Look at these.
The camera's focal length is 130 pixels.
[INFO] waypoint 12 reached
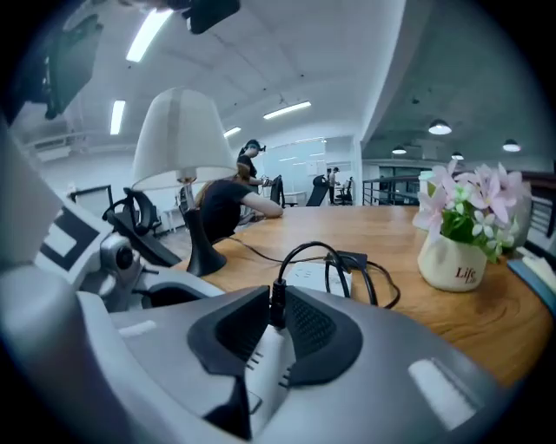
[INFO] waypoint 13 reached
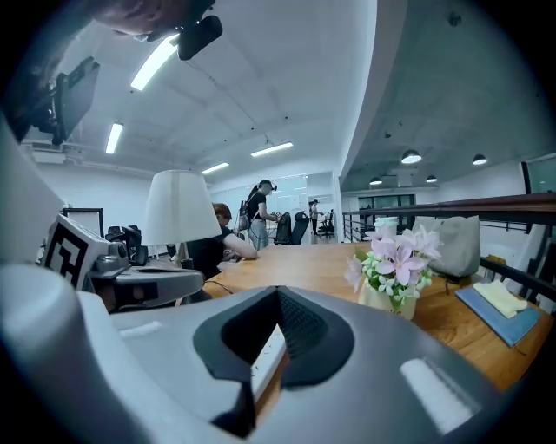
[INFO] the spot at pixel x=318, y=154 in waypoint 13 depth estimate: 3.910 m
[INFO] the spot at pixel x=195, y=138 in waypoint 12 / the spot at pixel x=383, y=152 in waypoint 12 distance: 6.533 m
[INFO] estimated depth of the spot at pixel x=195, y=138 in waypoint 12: 0.156 m
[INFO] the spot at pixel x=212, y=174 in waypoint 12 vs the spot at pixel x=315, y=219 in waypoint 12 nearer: The spot at pixel x=212, y=174 in waypoint 12
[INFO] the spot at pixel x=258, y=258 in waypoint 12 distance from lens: 0.299 m
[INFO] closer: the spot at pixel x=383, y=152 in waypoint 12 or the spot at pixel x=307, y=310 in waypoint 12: The spot at pixel x=307, y=310 in waypoint 12
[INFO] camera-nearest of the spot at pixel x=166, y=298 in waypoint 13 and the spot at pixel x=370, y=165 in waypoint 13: The spot at pixel x=166, y=298 in waypoint 13
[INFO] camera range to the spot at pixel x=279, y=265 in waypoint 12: 0.262 m
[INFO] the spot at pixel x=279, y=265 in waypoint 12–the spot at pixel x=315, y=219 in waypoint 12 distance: 0.359 m
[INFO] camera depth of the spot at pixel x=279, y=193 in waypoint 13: 4.320 m
